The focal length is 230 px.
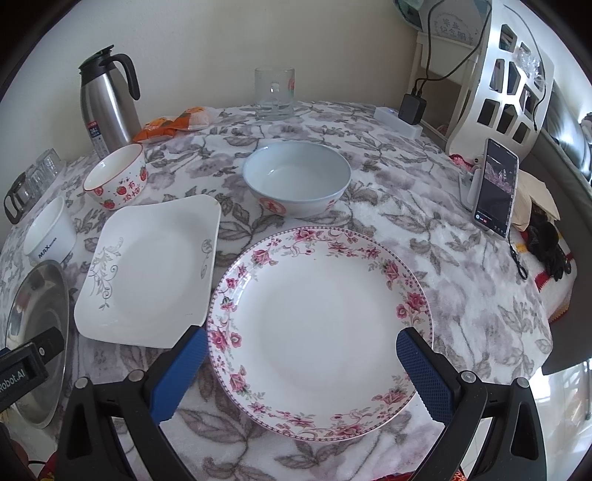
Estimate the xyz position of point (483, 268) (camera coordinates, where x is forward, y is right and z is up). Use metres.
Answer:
(0.227, 0.240, -0.010)

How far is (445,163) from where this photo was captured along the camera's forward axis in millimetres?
361

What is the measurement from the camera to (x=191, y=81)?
39.2cm

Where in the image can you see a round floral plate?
(318,326)

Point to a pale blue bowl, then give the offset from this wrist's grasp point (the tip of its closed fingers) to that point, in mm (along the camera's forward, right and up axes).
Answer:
(296, 182), offset (124, -6, 127)

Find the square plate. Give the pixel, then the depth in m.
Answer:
[147, 269], 0.204 m

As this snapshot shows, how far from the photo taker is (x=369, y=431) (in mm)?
117

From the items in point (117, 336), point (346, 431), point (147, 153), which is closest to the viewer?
point (346, 431)

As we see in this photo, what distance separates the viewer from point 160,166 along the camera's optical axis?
31.1 centimetres

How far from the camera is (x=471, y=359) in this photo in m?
0.168

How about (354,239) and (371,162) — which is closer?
(354,239)

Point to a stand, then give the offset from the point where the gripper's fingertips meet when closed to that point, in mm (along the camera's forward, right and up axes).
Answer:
(473,187), offset (132, 266, 149)

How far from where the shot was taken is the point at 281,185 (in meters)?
0.249

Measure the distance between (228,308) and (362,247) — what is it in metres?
0.132

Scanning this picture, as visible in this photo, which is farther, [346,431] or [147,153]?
[147,153]

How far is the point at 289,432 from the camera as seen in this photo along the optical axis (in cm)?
11.9

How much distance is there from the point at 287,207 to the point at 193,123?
340mm

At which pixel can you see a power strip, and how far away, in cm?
[396,121], 40.5 cm

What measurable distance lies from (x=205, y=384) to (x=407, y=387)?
159 mm

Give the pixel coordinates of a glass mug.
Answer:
[275,92]

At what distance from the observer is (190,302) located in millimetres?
176

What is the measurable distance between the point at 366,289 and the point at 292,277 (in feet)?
0.227

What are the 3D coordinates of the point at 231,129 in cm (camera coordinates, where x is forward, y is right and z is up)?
(36.4, -12.9, 24.9)
